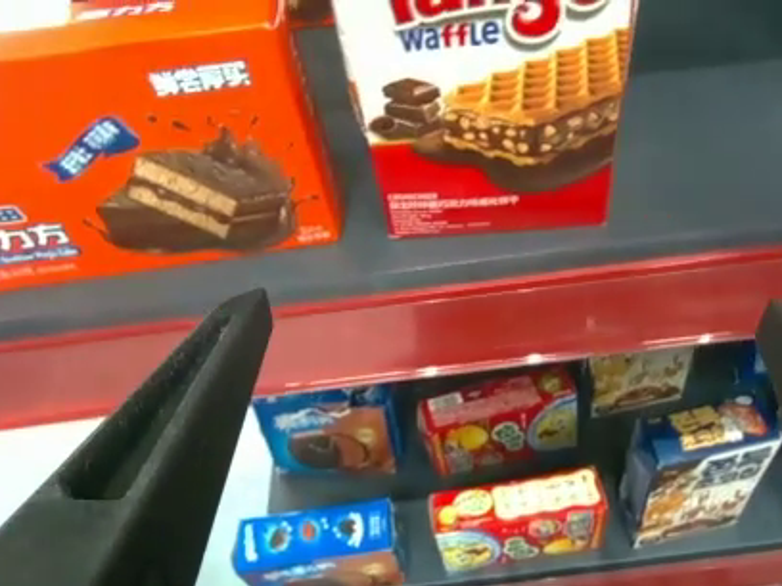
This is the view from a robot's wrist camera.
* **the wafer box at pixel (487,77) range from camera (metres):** 0.220
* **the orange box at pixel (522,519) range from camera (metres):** 0.527
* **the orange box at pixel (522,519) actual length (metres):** 0.146
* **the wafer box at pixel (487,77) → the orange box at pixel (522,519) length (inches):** 15.4
